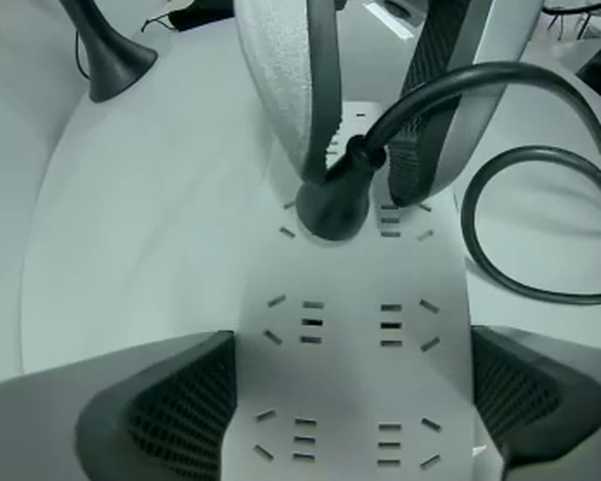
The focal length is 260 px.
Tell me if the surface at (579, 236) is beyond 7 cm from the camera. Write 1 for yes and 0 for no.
1
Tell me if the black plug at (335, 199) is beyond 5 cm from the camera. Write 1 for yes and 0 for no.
1
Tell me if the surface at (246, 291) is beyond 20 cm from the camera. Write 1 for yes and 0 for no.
0
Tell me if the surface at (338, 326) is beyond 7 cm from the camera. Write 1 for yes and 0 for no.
1
